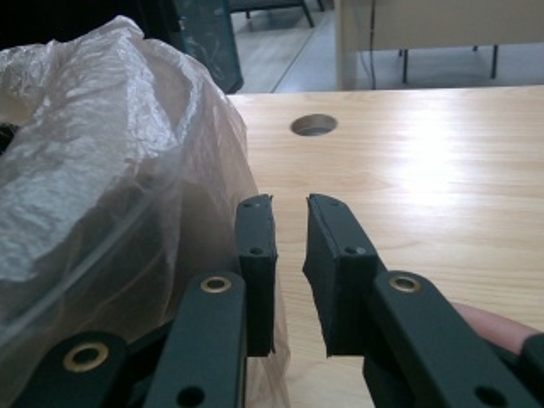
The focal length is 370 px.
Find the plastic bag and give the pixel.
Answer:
[72,194]

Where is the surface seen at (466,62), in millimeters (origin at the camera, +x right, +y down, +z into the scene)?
(1051, -768, 2023)

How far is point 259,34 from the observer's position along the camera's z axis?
9.774ft

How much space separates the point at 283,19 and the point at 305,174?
3.327 m

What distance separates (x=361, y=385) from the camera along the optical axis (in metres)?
0.182

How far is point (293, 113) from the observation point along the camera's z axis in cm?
42.5

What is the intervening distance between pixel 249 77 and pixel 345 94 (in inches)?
77.17

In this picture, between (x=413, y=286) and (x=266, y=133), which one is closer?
(x=413, y=286)

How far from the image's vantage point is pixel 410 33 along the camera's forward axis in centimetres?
137.6

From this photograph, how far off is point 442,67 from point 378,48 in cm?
78.9

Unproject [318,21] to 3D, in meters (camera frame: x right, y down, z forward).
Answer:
(0.380, -1.498, 3.030)

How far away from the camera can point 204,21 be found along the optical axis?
167.2 cm

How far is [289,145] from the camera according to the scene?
1.215 ft

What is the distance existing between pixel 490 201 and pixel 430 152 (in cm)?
7.4

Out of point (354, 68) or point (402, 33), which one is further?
point (354, 68)

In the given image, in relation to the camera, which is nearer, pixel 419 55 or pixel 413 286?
pixel 413 286

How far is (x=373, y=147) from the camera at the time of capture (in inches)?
13.65

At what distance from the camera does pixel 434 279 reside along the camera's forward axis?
225 millimetres
